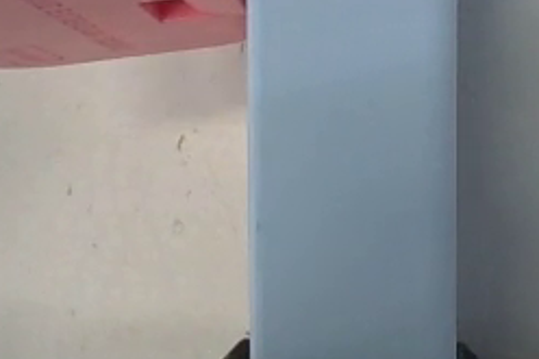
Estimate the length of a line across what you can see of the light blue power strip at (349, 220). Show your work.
Actual size ≈ 2.6 cm
Endpoints: (253, 220), (455, 220)
Apparent size = 455 - 253 = 202 px
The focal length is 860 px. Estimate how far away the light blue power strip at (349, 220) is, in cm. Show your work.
Distance = focal length × actual size / apparent size = 860 × 2.6 / 202 = 11.1 cm
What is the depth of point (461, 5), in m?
0.146
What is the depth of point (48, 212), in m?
0.224
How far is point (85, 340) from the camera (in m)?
0.219
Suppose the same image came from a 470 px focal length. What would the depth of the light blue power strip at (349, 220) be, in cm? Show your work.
Distance = focal length × actual size / apparent size = 470 × 2.6 / 202 = 6.0 cm
